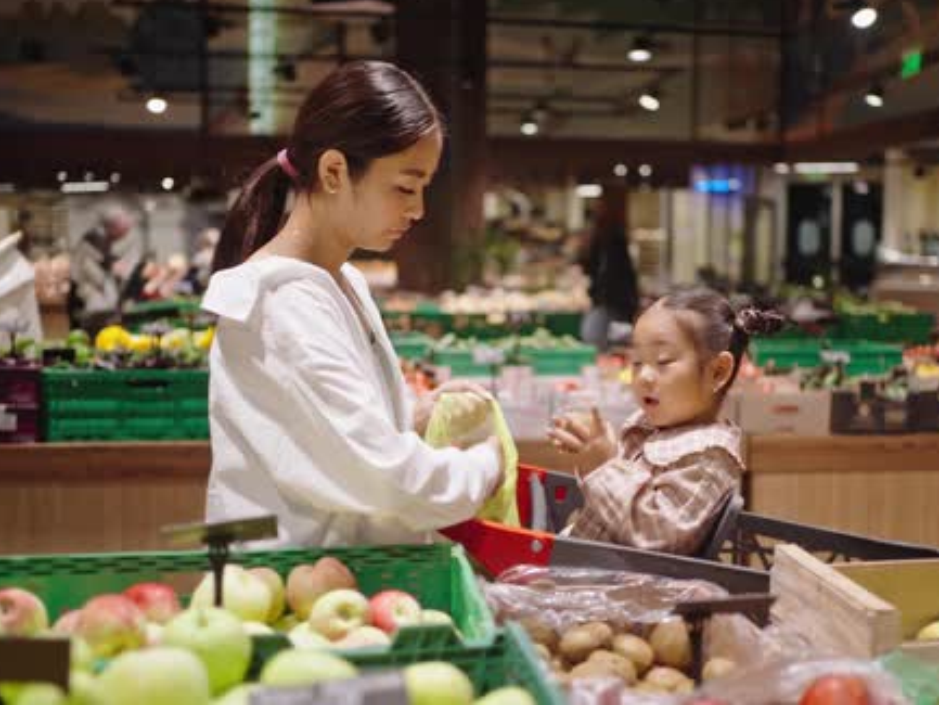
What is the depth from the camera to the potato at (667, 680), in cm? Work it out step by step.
Edge pixels: (641, 678), (695, 683)
Real span across the line of sight ≈ 7.5 cm
Span in the image = √((695 - 641)² + (683 - 678)²) = 54 px
Focal length ≈ 1200 px
Depth = focal length · real span / span in the image = 1200 · 7.5 / 54 = 166.7 cm
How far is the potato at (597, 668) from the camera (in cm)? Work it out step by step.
Edge pixels: (571, 670), (616, 669)
Real span across the line of sight ≈ 6.3 cm
Span in the image = √((616 - 571)² + (670 - 669)²) = 45 px
Depth = focal length · real span / span in the image = 1200 · 6.3 / 45 = 168.0 cm
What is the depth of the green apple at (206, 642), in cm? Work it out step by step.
Edge pixels: (176, 615), (245, 679)
Real span across the line of sight ≈ 10.6 cm
Span in the image = √((245 - 176)² + (679 - 615)²) = 94 px
Depth = focal length · real span / span in the image = 1200 · 10.6 / 94 = 135.3 cm
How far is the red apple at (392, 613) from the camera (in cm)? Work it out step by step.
Edge pixels: (368, 610), (422, 610)
Real span across the line of sight ≈ 7.4 cm
Span in the image = 422 - 368 = 54 px
Depth = focal length · real span / span in the image = 1200 · 7.4 / 54 = 164.4 cm
